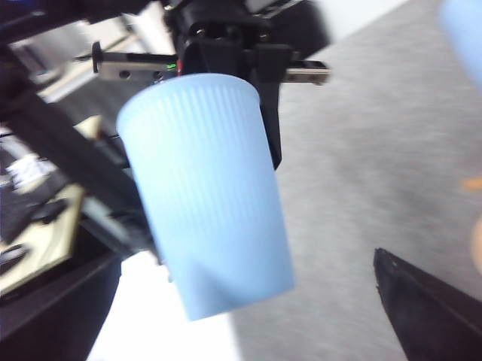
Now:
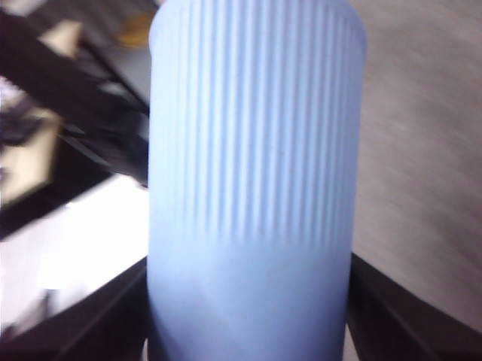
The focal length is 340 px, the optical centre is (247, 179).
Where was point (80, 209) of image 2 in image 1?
hidden
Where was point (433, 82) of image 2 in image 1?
[418, 178]
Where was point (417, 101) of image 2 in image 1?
[405, 194]
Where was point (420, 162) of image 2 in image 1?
[410, 245]
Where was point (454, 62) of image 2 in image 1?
[435, 162]
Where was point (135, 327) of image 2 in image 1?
on the gripper
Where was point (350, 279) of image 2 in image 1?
on the gripper
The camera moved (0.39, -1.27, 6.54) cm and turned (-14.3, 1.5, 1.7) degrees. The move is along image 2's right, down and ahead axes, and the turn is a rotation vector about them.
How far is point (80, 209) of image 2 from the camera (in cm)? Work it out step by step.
Match in image 1: hidden, so can't triangulate
Depth by eye: about 59.6 cm
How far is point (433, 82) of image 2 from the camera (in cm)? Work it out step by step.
Match in image 1: (418, 178)
Lens distortion: small
Corrected for the turn = (418, 178) rotated by (14.3, -1.5, -1.7) degrees = (411, 87)
Disparity in x = 411 - 433 = -22 px
Pixels from centre = 411 - 247 = 164 px
Depth = (focal length * move right - pixels from centre * move ahead) / disparity = (340 * 0.39 - 164 * 6.54) / (-22) = (132.6 - 1072.56) / (-22) = -939.96 / (-22) = 42.7 cm
